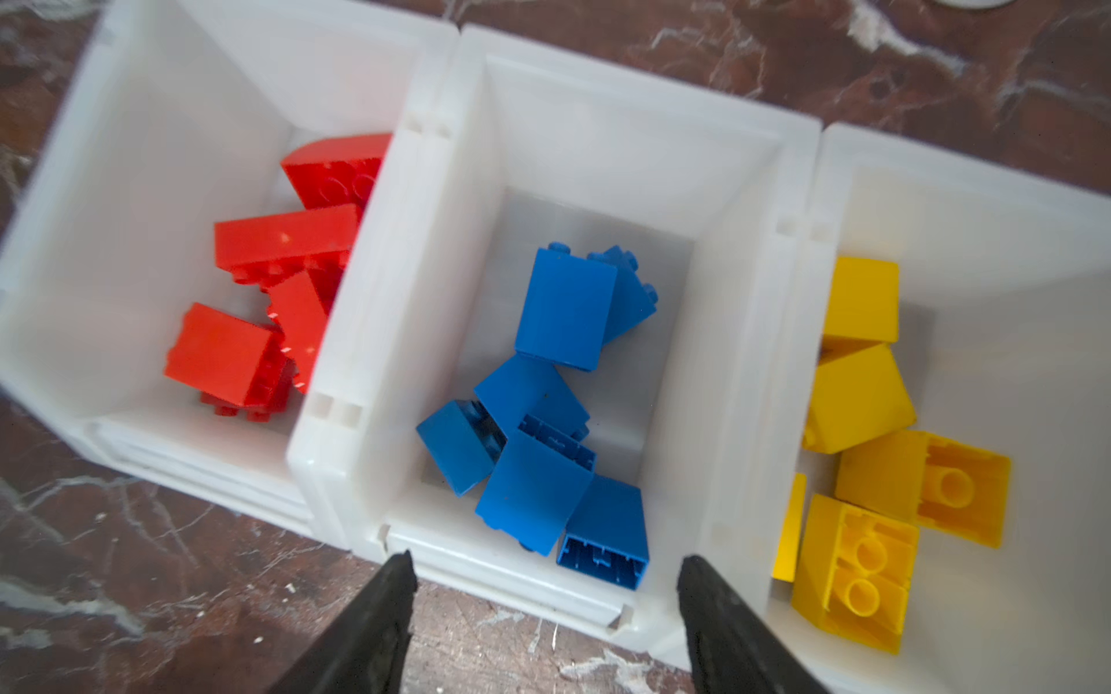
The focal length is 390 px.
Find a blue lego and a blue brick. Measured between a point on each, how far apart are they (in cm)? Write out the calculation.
Blue lego: pixel (603, 550), depth ≈ 14.7 cm
Blue brick: pixel (522, 388), depth ≈ 15.9 cm
Difference in the image plane ≈ 6.4 cm
Depth difference = 15.9 − 14.7 = 1.2 cm
Distance = √(difference in the image plane² + depth difference²) = √(6.4² + 1.2²) = 6.5 cm
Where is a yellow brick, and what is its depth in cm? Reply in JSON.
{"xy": [854, 574], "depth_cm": 16.0}
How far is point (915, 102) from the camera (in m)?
0.207
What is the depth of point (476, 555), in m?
0.144
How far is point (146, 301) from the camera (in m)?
0.165
